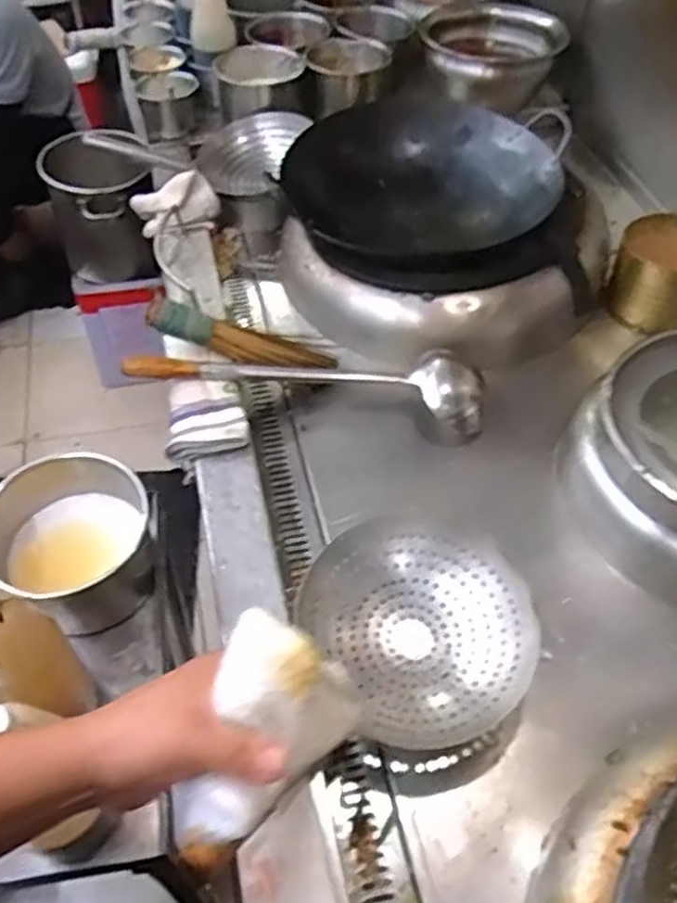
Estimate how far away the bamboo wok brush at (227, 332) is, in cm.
109.2
